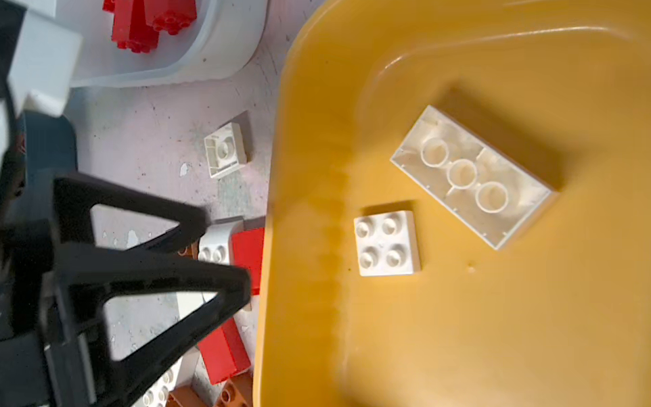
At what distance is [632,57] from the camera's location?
224 mm

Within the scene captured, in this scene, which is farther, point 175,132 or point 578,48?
point 175,132

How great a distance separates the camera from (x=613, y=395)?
227 mm

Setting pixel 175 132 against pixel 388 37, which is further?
pixel 175 132

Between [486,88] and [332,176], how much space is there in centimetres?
8.8

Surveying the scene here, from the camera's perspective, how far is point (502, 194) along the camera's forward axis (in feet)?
0.754

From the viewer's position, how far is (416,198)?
0.894ft

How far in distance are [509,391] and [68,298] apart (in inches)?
8.12

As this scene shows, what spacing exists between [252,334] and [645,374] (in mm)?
214

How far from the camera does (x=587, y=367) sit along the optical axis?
23.2 centimetres

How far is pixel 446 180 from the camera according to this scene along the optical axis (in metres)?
0.243

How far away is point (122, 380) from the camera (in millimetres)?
150

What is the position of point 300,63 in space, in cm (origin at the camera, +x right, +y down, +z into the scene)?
(-1.5, -6.9, 24.5)

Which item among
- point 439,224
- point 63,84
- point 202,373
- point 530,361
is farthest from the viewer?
point 202,373

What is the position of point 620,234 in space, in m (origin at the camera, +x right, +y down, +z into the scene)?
(0.116, 0.011, 0.226)

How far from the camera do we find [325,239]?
0.923 feet

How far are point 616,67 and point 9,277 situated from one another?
0.830 ft

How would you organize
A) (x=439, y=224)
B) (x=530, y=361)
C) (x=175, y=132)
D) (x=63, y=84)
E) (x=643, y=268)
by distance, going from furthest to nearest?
(x=175, y=132) → (x=439, y=224) → (x=530, y=361) → (x=643, y=268) → (x=63, y=84)

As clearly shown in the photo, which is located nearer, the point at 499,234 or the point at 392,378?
the point at 499,234

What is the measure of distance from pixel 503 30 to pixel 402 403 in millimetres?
189

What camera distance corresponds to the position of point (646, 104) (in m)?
0.221

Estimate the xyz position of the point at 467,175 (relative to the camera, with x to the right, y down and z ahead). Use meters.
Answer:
(0.063, -0.013, 0.238)

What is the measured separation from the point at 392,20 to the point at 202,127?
0.614ft
